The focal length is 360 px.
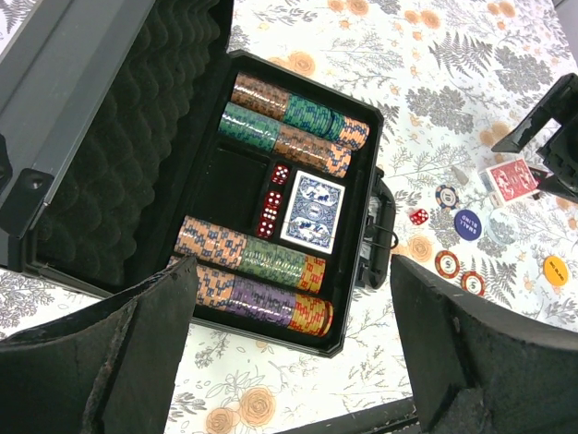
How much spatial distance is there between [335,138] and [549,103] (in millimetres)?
256

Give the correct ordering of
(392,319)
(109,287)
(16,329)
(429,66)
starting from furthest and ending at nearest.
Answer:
(429,66)
(392,319)
(16,329)
(109,287)

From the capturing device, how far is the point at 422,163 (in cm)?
54.1

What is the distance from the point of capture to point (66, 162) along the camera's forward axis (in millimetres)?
144

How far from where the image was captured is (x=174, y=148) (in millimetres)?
372

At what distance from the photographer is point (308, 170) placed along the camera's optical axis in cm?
45.2

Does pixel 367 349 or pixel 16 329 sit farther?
pixel 367 349

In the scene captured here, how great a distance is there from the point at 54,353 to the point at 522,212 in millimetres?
662

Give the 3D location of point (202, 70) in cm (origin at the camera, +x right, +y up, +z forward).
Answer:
(-9.2, 15.6, 38.5)

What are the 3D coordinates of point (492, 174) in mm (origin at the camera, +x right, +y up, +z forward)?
(317, 66, 553)

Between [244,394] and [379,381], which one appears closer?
[244,394]

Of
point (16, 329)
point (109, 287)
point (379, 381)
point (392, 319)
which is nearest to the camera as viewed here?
point (109, 287)

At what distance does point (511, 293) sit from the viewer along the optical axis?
52.4 cm

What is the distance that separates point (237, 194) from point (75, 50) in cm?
27.9

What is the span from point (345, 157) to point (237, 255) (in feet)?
0.596

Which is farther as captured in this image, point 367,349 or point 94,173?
point 367,349

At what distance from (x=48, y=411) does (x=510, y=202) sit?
62.4 centimetres

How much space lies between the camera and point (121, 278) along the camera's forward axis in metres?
0.314

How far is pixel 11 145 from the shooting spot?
14.0cm

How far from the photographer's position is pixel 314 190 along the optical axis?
17.55 inches

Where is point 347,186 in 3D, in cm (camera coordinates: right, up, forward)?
(7.5, 3.9, 46.1)

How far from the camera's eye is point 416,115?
56.5 cm

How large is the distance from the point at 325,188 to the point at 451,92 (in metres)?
0.328
